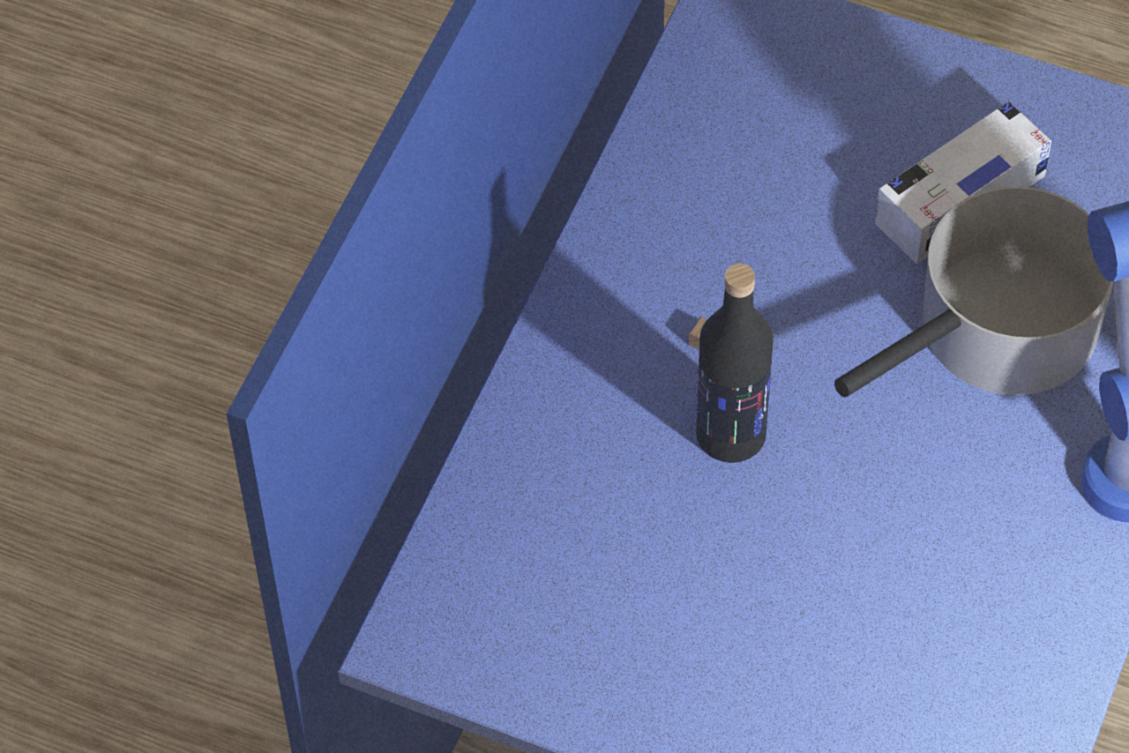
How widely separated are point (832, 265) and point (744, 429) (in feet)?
0.929

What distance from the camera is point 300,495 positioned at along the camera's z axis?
10.520 feet

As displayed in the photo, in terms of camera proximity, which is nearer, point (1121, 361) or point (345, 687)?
point (1121, 361)

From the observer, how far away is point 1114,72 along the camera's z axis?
4.820m

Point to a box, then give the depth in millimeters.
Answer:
(960, 176), 3606 millimeters

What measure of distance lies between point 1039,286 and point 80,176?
1691 millimetres

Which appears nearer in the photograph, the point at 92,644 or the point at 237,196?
the point at 92,644

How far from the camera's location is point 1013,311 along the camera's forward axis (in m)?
3.586

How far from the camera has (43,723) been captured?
4.266m

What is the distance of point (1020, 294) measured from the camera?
359.8 centimetres

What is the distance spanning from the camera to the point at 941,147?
142.82 inches

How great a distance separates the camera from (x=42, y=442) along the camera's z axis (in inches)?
177.16

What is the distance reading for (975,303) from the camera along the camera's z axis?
3.592 metres

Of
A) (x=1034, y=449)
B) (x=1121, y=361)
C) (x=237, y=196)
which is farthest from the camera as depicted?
(x=237, y=196)

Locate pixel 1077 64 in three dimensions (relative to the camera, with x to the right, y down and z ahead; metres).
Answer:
(0.762, -0.463, 4.829)

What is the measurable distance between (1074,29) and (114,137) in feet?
4.722

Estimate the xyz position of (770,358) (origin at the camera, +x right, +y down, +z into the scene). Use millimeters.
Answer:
(213, -19, 3362)

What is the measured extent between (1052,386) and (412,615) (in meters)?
0.742
